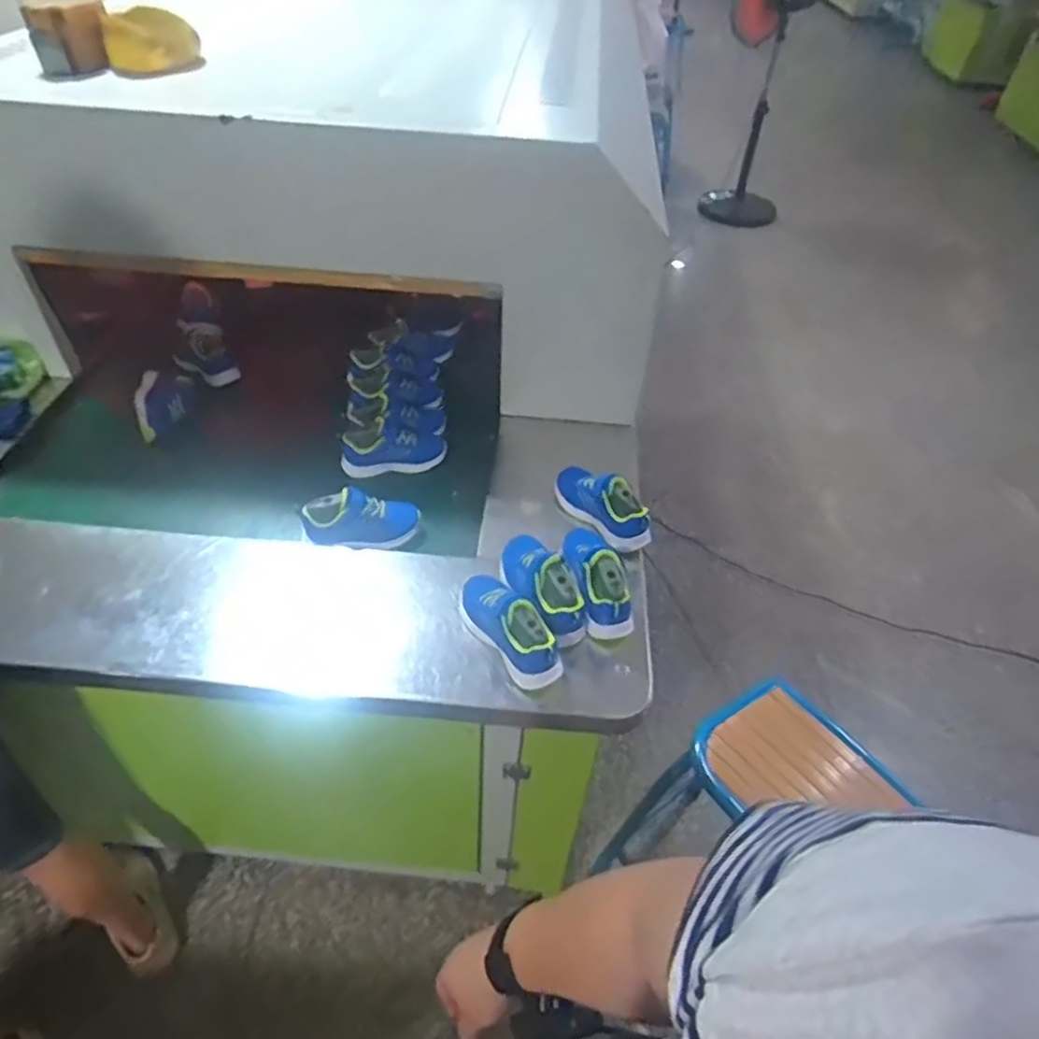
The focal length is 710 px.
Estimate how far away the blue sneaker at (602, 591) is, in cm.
97.5
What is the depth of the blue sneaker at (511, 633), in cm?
90.2
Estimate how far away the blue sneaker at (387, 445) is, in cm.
119.0
